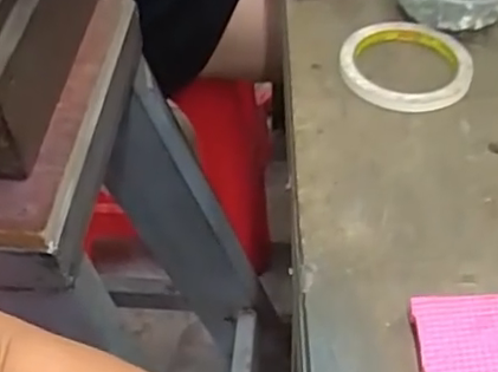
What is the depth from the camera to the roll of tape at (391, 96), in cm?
54.1
